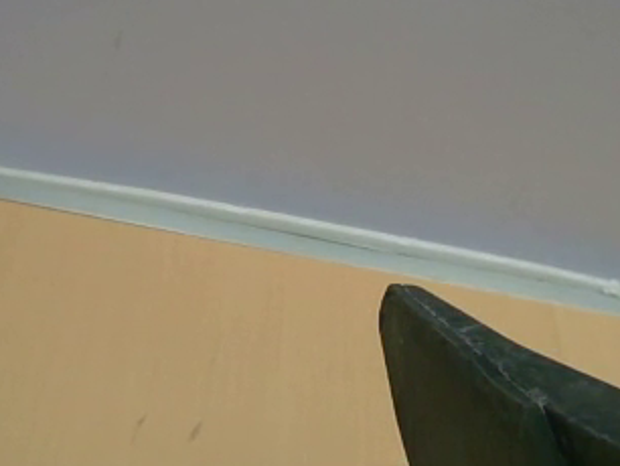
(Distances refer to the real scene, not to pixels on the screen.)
A straight line from the point at (258, 157) to the point at (122, 31) would be 13.6 centimetres long.
From the lens, the point at (122, 31) is about 50.6 centimetres away.
As the crow flies, the point at (203, 197) to the point at (590, 236) is 29.3 centimetres.
The straight-line distance between the point at (426, 96) and the point at (268, 252) is 15.9 centimetres.
The range from the camera to the point at (574, 106) is 54.3 centimetres.
From the lens, the point at (258, 157) is about 58.0 centimetres away.
